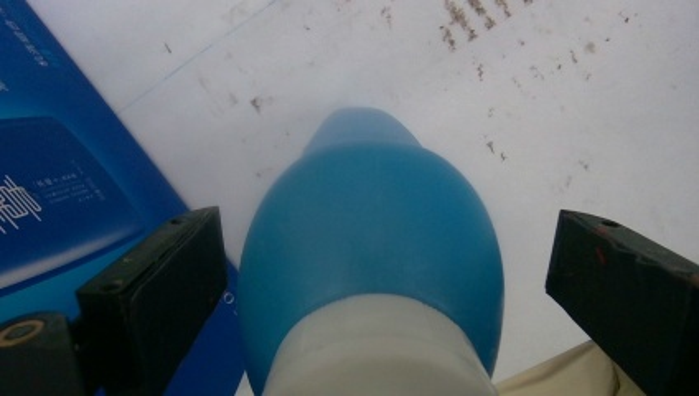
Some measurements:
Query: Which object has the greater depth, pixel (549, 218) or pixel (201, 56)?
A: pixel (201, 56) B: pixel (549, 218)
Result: B
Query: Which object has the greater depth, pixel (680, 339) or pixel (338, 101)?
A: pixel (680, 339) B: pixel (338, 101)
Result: B
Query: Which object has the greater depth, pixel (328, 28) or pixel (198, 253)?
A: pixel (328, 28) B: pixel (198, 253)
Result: A
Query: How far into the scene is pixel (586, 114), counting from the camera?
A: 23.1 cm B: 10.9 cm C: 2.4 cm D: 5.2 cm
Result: A
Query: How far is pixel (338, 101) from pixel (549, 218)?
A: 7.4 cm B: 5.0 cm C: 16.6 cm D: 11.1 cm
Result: C
